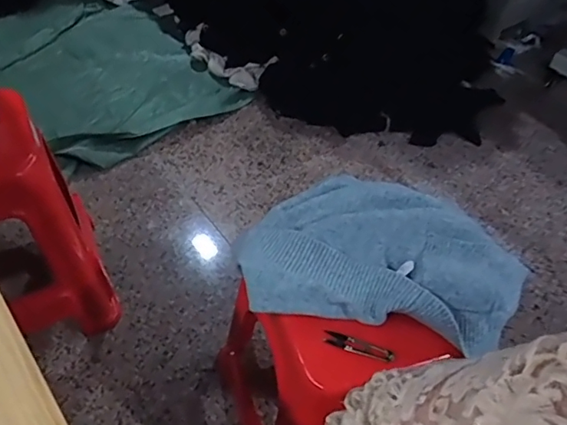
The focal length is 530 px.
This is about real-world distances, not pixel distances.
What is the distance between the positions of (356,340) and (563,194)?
50.30 inches

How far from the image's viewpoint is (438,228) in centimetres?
83.1

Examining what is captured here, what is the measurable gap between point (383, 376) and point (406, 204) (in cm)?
49.2

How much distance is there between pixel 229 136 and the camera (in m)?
1.792

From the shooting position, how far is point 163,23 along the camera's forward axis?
2246mm

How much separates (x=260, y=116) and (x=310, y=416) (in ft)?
4.240

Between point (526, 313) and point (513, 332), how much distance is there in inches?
3.41

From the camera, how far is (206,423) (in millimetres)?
1156

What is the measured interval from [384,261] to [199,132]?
1.126 m

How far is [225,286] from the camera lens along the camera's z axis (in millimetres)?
1411

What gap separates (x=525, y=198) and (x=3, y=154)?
1.479 meters

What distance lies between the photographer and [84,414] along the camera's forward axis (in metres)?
1.144

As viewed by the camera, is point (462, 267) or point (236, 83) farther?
point (236, 83)

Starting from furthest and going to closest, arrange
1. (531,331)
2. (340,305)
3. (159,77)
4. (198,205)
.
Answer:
(159,77)
(198,205)
(531,331)
(340,305)

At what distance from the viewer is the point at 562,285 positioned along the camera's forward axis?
150.6 centimetres

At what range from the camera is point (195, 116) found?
1.774 metres

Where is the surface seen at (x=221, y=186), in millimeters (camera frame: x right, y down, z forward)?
(-193, -80, 1635)

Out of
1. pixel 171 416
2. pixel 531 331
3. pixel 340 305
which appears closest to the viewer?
pixel 340 305

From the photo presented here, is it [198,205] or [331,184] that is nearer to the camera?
[331,184]

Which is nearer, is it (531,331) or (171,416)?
(171,416)

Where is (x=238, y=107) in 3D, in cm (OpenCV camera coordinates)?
(-16.0, -37.7, 189.6)

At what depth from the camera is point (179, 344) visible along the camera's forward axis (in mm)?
1285

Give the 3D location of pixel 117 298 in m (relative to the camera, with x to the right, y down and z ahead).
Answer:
(-0.424, 0.219, 1.336)
